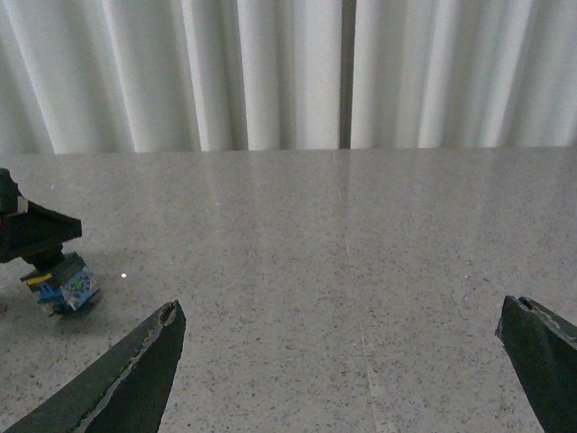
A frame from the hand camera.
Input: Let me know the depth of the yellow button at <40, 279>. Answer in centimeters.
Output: Roughly 30.2 centimeters.
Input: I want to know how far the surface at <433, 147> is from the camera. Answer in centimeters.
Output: Roughly 68.5 centimeters.
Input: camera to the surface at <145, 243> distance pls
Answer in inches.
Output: Roughly 16.7 inches.
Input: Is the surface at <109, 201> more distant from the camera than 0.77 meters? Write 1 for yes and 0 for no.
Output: 0
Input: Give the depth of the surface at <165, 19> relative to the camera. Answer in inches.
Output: Roughly 24.8 inches.
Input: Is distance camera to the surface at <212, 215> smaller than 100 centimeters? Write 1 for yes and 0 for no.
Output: 1
